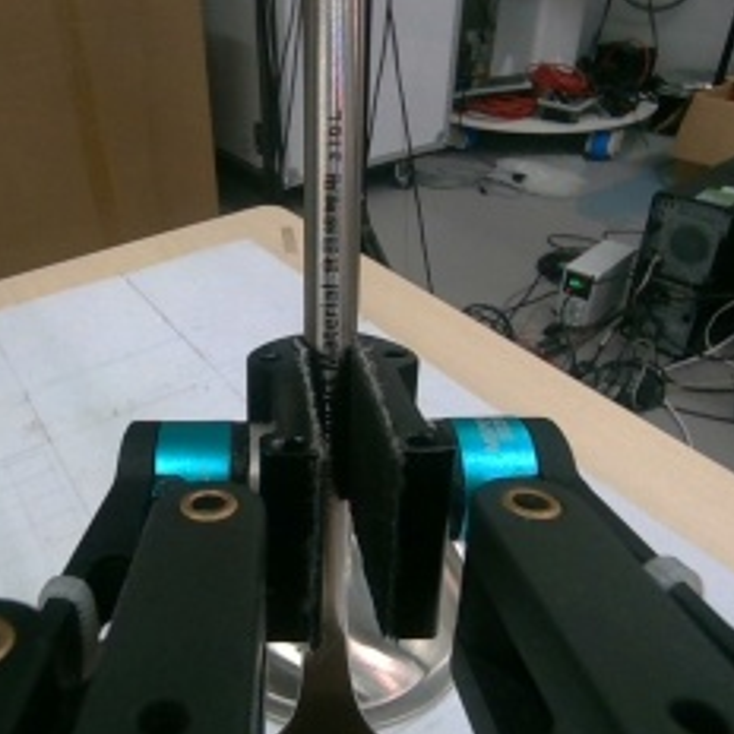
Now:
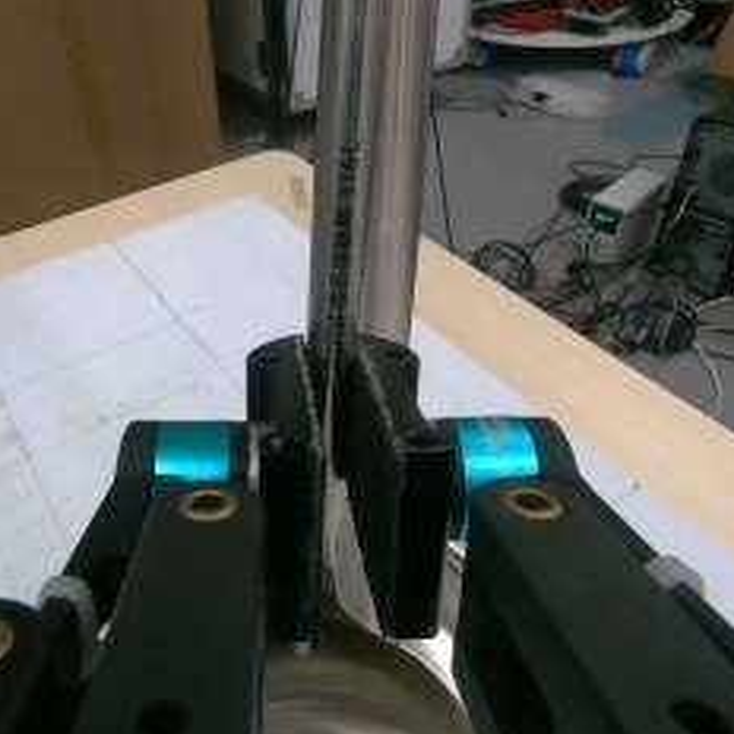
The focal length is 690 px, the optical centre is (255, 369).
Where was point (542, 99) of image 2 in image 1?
[520, 179]
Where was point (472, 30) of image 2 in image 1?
[454, 116]
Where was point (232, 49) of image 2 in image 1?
[231, 129]
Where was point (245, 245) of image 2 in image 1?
[240, 278]
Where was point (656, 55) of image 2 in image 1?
[625, 142]
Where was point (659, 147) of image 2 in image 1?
[629, 223]
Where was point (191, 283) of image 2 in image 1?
[193, 307]
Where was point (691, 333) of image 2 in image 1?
[661, 390]
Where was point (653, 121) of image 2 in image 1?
[623, 200]
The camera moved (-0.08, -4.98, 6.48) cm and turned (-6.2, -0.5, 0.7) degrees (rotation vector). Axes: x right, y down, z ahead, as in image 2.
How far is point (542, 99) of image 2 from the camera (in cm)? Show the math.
Same point in image 1: (520, 179)
Lens distortion: small
Without the rotation = (520, 179) rotated by (6.2, 0.5, -0.7) degrees = (534, 92)
Disparity in x = 534 - 542 = -8 px, too small to triangulate
Estimated depth ≈ 234.0 cm
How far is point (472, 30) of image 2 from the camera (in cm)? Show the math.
Same point in image 1: (454, 116)
Lens distortion: small
Without the rotation = (454, 116) rotated by (6.2, 0.5, -0.7) degrees = (467, 24)
Disparity in y = 24 - 30 = -6 px, too small to triangulate
Estimated depth ≈ 250.2 cm
